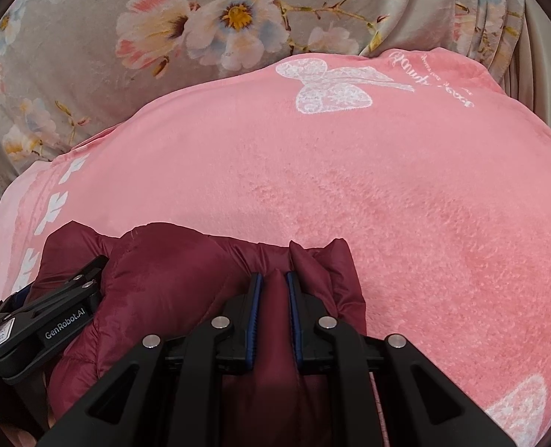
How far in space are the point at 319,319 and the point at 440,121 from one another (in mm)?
280

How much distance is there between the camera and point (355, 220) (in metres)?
0.148

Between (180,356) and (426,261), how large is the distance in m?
0.137

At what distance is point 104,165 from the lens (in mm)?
332

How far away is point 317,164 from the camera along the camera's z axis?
0.636 feet

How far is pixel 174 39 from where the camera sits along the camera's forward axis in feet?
1.033

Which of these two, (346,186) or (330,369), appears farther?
(346,186)

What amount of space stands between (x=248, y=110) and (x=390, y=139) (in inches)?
7.73

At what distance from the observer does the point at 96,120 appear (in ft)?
1.318

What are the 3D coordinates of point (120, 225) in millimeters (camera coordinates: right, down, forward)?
(-176, 3, 215)

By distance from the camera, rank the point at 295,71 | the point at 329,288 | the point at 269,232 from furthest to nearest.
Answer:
the point at 295,71 > the point at 269,232 > the point at 329,288

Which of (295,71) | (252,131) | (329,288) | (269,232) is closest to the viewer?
(329,288)

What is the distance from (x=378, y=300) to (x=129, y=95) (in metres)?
0.590

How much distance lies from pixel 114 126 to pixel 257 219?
1.792ft

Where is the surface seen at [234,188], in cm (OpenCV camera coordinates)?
(-3.6, -3.1, 19.8)

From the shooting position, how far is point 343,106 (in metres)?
0.257

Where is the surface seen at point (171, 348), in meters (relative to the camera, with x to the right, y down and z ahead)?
(-0.037, 0.045, 0.067)

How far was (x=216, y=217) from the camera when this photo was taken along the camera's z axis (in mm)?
180

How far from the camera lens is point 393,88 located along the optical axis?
0.902 ft

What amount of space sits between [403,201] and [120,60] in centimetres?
55.2

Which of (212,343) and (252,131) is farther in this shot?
(252,131)

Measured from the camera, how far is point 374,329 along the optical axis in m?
0.101
